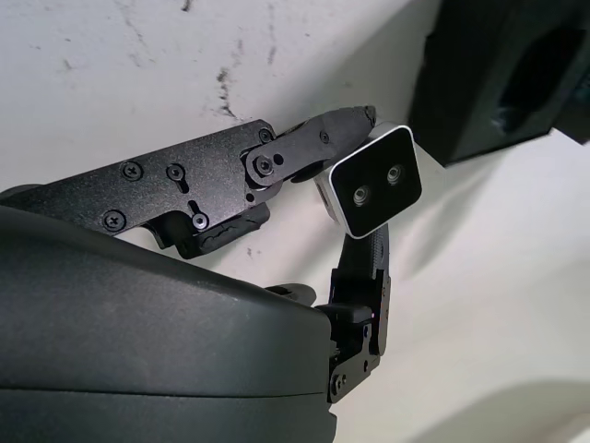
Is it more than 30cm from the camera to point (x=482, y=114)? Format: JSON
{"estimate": false}

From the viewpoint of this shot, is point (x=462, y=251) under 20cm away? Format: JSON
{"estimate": false}

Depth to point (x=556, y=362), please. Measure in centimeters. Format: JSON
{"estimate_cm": 93.8}

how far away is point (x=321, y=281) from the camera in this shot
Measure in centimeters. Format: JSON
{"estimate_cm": 32.0}

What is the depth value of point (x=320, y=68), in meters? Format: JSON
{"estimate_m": 0.164}

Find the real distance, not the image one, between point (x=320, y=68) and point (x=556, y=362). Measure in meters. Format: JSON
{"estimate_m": 1.104}

